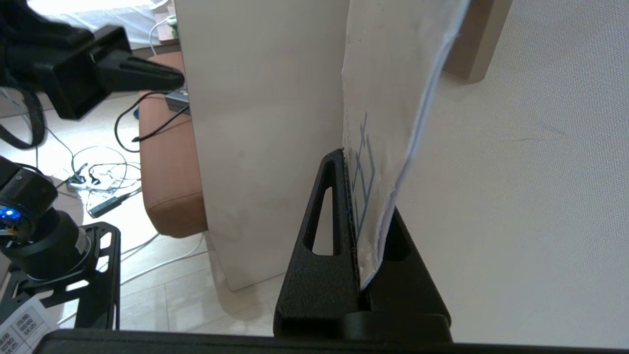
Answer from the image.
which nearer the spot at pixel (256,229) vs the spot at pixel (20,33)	the spot at pixel (20,33)
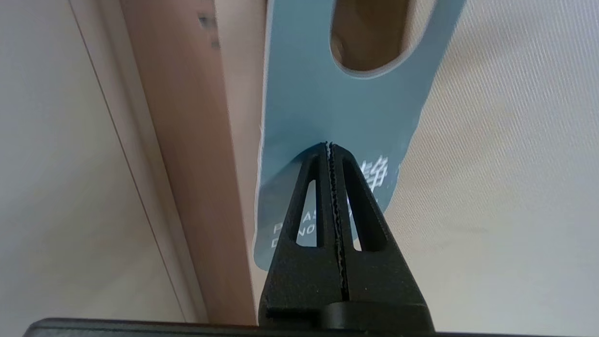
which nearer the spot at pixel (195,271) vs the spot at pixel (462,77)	the spot at pixel (462,77)
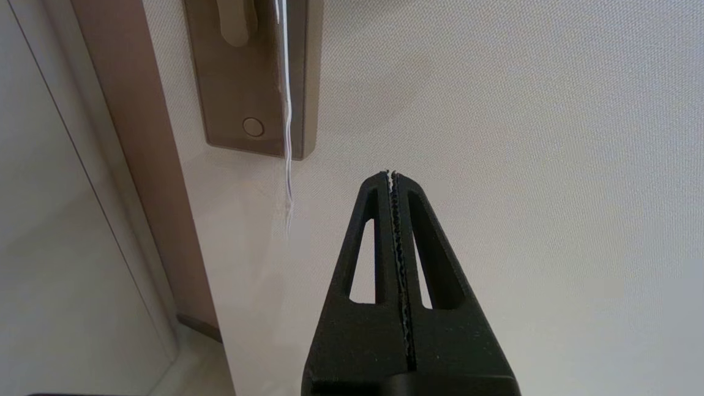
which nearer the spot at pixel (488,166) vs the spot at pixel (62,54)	the spot at pixel (488,166)
